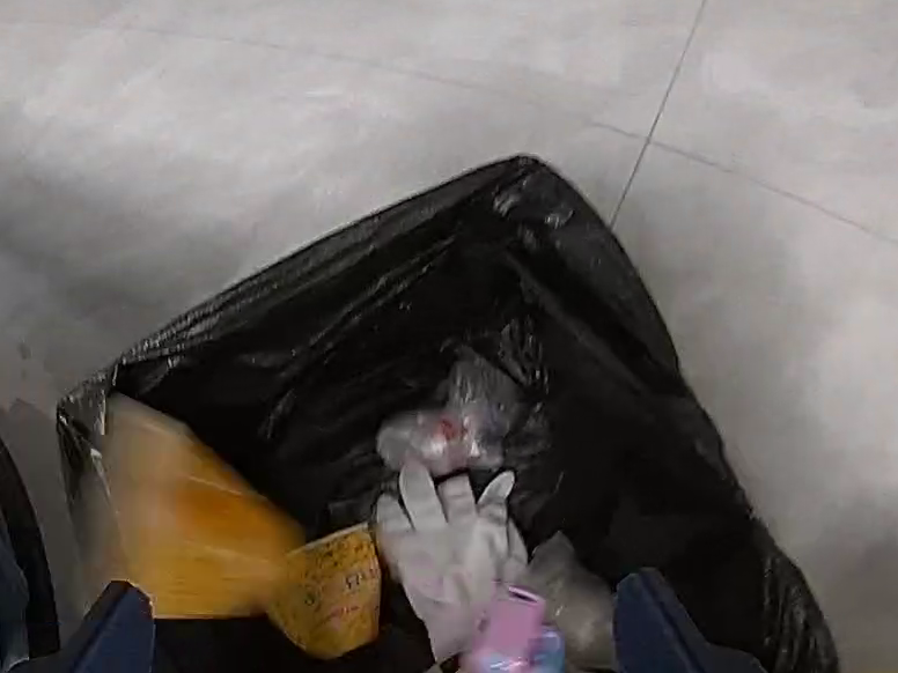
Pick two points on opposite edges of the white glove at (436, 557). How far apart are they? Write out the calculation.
Physical span ≈ 9.1 cm
Opposite edges: (388, 566), (524, 543)
Span in pixels = √((524 − 388)² + (566 − 543)²) = 138 px
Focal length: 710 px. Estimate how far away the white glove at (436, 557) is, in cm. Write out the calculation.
Depth = focal length × physical span / span in pixels = 710 × 9.1 / 138 = 46.8 cm
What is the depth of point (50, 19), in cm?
93.4
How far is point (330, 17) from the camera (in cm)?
74.8
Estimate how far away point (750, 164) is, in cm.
55.9
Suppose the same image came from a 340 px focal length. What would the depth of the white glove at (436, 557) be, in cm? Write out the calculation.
Depth = focal length × physical span / span in pixels = 340 × 9.1 / 138 = 22.4 cm
